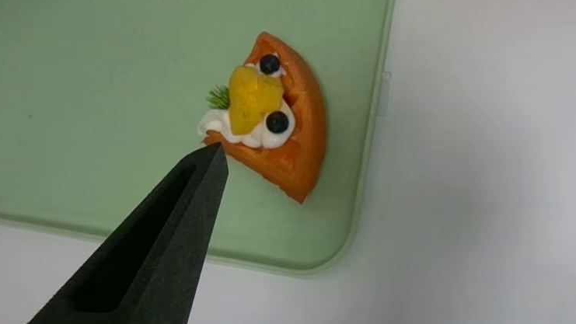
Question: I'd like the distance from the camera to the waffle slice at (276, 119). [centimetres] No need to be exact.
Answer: 30 centimetres

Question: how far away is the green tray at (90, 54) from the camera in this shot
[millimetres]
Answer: 440 millimetres

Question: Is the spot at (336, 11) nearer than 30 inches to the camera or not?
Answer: Yes

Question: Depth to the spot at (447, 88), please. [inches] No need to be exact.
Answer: 12 inches

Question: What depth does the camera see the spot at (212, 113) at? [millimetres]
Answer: 324 millimetres

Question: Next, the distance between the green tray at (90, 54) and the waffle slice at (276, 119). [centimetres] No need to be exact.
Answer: 21 centimetres

